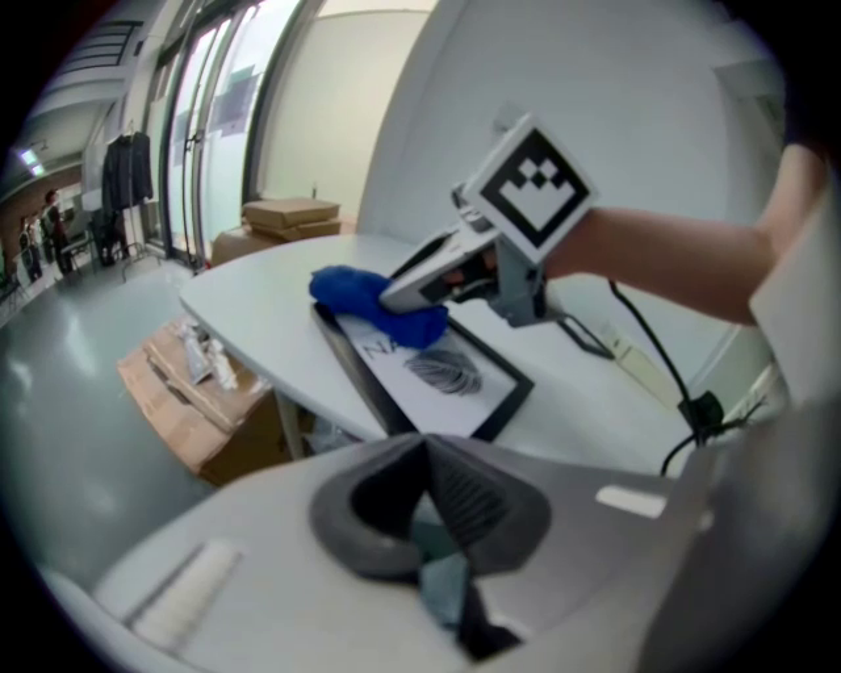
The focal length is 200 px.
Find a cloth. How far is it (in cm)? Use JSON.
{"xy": [358, 291], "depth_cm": 18.0}
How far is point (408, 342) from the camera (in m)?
0.190
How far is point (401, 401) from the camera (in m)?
0.142
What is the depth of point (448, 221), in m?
0.579
